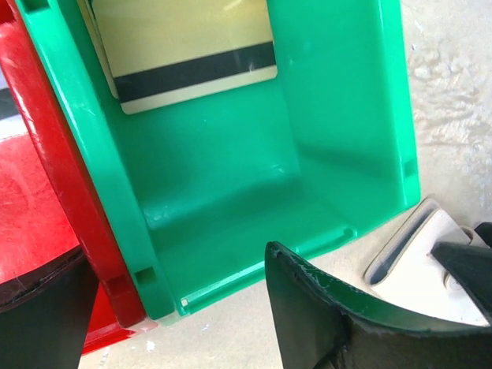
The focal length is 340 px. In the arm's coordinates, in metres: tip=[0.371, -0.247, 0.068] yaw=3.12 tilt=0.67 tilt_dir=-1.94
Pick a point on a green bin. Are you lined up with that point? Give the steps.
Green bin: pixel (274, 159)
Going straight down, the gripper lands at: (163, 220)
Offset right in the image ≈ 0.066 m
Offset up in the image ≈ 0.033 m
Image right, in the arm's axes = (cos(yaw), sin(yaw)) = (cos(3.12), sin(3.12)) = (-1.000, 0.022)
Image up, in the arm's axes = (-sin(yaw), cos(yaw)) = (-0.022, -1.000)
Move = offset right * image right + offset up * image up = 0.066 * (-1.000, 0.022) + 0.033 * (-0.022, -1.000) = (-0.067, -0.032) m
Target = tip + move = (0.371, -0.247) + (-0.067, -0.032) = (0.304, -0.279) m
Length of the move = sqrt((-0.067)^2 + (-0.032)^2) = 0.074 m
Lined up (within 0.02 m)? 0.074 >= 0.02, so no
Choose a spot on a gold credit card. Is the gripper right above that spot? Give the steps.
Gold credit card: pixel (186, 49)
Going straight down, the gripper lands at: (163, 220)
Offset right in the image ≈ 0.012 m
Offset up in the image ≈ 0.091 m
Image right, in the arm's axes = (cos(yaw), sin(yaw)) = (cos(3.12), sin(3.12)) = (-1.000, 0.022)
Image up, in the arm's axes = (-sin(yaw), cos(yaw)) = (-0.022, -1.000)
Move = offset right * image right + offset up * image up = 0.012 * (-1.000, 0.022) + 0.091 * (-0.022, -1.000) = (-0.014, -0.091) m
Target = tip + move = (0.371, -0.247) + (-0.014, -0.091) = (0.357, -0.338) m
Length of the move = sqrt((-0.014)^2 + (-0.091)^2) = 0.092 m
Lined up (within 0.02 m)? 0.092 >= 0.02, so no
